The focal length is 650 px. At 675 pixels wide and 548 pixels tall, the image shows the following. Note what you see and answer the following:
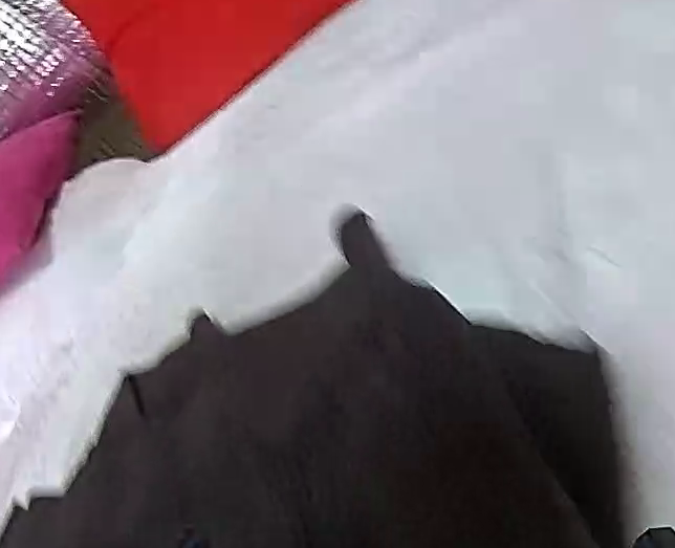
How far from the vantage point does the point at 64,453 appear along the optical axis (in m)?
0.55

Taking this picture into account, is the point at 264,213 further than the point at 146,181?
No

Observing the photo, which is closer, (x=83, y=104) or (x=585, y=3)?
(x=585, y=3)

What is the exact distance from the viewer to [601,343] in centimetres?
26.0

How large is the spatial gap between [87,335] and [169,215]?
0.15m

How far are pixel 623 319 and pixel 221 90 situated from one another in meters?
0.66

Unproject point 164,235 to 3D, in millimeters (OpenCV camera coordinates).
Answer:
(-178, -42, 646)

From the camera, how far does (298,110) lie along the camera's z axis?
588 mm

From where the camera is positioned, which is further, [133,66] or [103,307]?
[133,66]

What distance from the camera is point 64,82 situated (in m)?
1.04

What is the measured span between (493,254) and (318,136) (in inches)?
9.67

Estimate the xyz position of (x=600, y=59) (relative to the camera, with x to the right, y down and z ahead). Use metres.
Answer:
(0.159, -0.138, 0.364)

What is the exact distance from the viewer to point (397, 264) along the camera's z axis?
376 millimetres

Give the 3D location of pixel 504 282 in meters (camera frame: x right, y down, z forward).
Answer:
(0.084, 0.004, 0.316)

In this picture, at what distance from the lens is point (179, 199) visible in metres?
0.67

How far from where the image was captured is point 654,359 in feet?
0.78

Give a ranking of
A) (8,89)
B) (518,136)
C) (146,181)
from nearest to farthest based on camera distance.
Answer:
1. (518,136)
2. (146,181)
3. (8,89)

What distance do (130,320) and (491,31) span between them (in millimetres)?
407

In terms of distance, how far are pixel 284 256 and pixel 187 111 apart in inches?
17.44

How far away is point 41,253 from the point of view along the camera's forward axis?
0.74 metres

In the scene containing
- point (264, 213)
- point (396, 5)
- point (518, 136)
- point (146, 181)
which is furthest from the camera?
point (146, 181)

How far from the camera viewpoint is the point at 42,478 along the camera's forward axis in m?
0.56

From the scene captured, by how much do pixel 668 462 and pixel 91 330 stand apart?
588 mm
